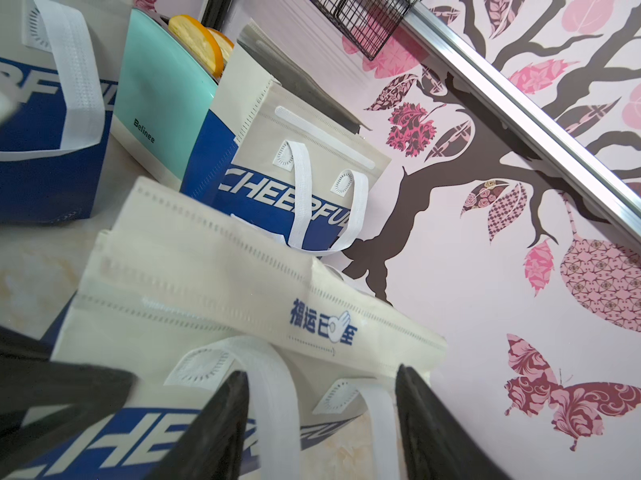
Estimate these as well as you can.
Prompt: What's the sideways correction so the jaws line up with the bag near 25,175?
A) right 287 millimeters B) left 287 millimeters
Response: B

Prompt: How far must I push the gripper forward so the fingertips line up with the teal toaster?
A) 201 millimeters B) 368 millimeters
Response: B

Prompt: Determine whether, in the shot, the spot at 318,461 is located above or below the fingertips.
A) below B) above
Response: A

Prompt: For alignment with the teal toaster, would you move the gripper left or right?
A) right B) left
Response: B

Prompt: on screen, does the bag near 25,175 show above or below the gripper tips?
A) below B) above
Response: B

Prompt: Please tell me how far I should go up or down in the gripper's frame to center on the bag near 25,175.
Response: Up 16 millimeters

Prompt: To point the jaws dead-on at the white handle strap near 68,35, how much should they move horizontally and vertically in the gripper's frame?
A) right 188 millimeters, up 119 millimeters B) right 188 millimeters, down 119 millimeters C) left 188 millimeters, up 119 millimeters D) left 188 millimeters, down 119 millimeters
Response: C

